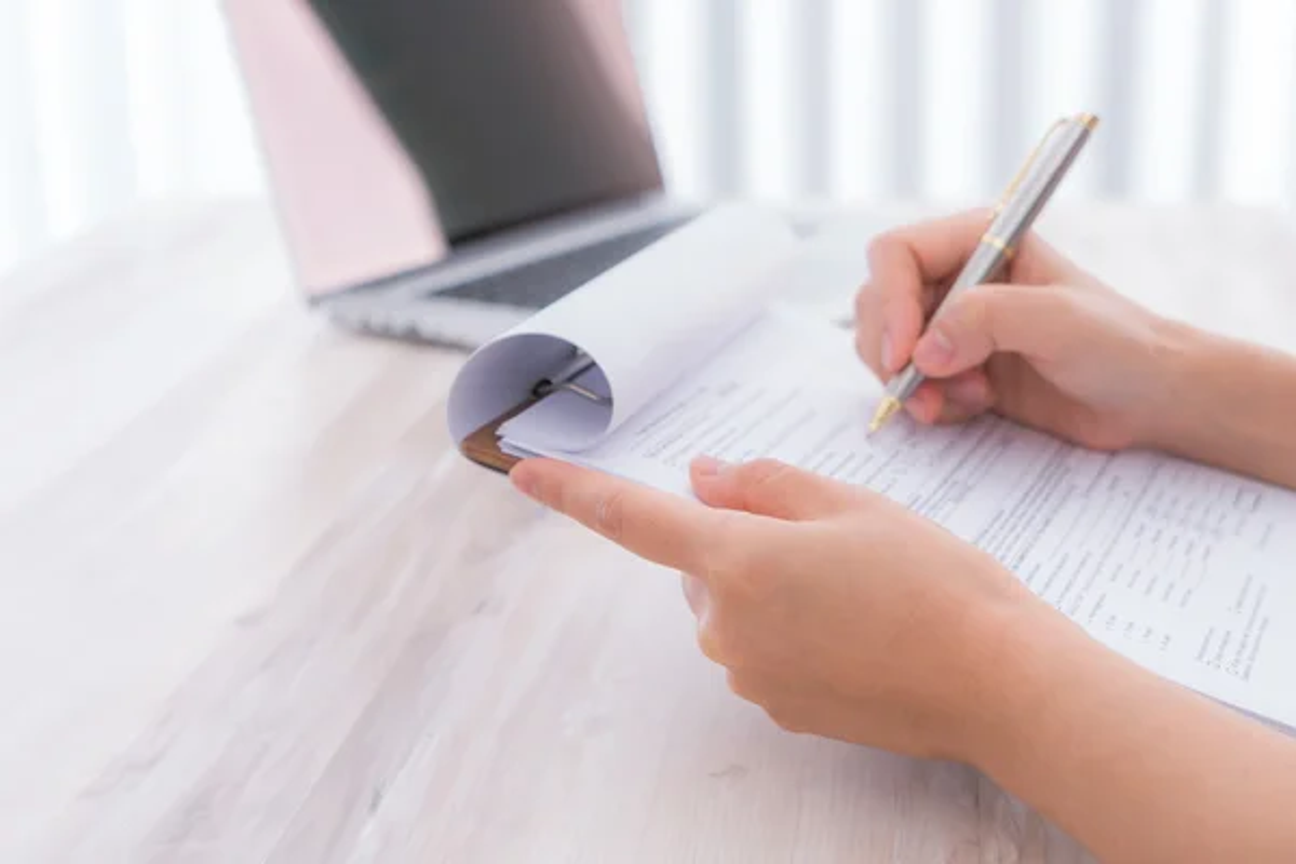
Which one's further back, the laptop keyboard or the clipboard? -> the laptop keyboard
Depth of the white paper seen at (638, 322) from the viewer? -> 894 mm
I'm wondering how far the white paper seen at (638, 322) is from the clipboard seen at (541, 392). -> 56 mm
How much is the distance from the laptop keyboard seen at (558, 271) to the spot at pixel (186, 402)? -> 260 mm
